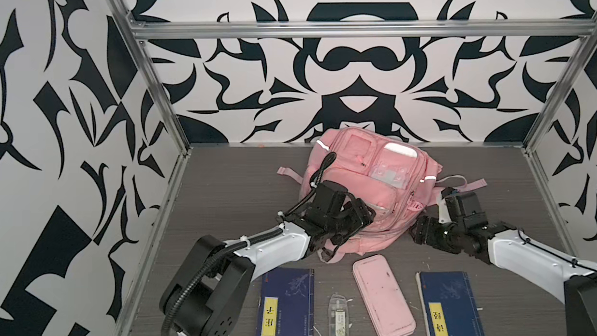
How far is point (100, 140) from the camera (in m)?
0.859
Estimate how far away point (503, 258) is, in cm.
63.4
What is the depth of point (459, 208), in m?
0.746
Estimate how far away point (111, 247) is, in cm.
90.5
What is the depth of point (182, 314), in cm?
48.0
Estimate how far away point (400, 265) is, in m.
0.958
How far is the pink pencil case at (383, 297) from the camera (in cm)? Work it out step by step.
Opposite edges: (365, 306), (401, 288)
Real span ≈ 9.7 cm
Apparent span = √((401 - 365)² + (306 - 288)²) = 40 px
Focal length ≈ 370 px
Depth = focal length × real span / apparent span = 370 × 9.7 / 40 = 89.7 cm
